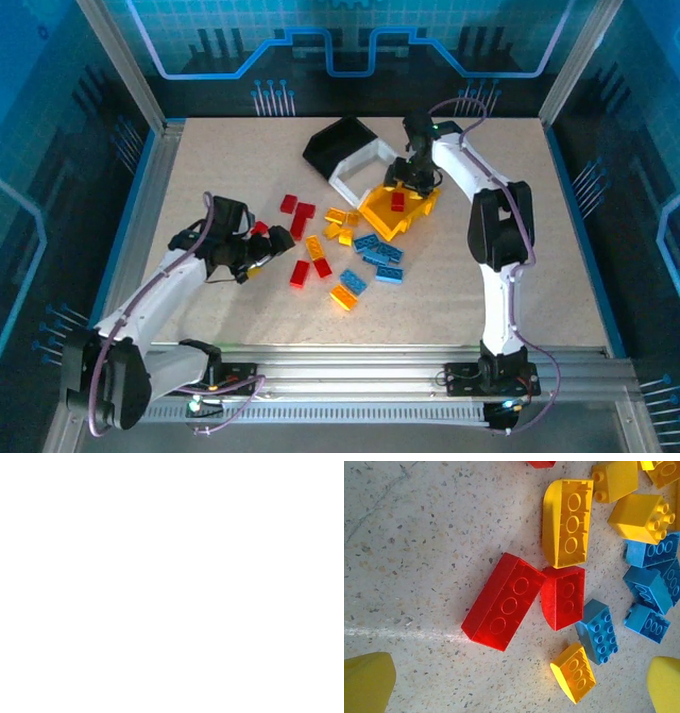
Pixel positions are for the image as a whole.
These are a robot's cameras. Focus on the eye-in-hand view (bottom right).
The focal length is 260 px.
Of the spot at (406, 501) and the shorter red brick seen at (563, 597), is the latter farther from the camera?

yes

How much distance separates the camera from the spot at (403, 704)?

approximately 187mm

In terms of distance from the camera, does the spot at (415, 618) exceed the spot at (360, 543)?

yes

Measure the shorter red brick seen at (563, 597) to the spot at (360, 543), straight line.

approximately 145mm

Find the depth of the spot at (570, 552).

approximately 195mm

Checking: how far is the spot at (516, 493) from my camera right now?

approximately 179mm

Looking at this photo, what's the depth of the spot at (526, 560)?

approximately 202mm

